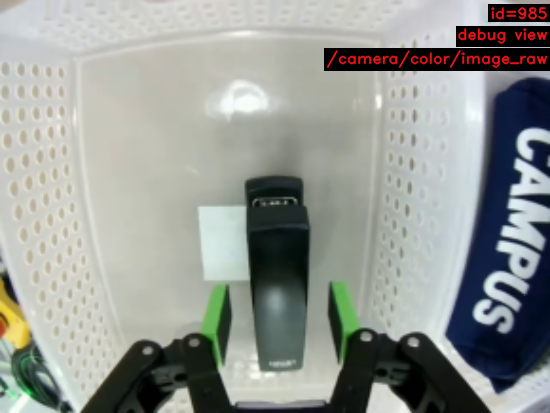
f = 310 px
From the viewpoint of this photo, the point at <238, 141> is 172 mm away.
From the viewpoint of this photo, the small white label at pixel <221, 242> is 190 mm away.
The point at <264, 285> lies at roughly 143 mm from the camera.
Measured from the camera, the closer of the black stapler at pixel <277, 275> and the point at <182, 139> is the black stapler at pixel <277, 275>.
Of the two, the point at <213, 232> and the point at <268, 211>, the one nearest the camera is the point at <268, 211>.
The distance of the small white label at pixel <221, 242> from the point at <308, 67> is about 115 mm.
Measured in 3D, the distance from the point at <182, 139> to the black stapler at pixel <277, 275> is 93 mm.
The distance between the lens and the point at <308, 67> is 159 mm.
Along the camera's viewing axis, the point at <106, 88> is 157 mm out.
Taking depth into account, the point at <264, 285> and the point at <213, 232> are 59 mm apart.
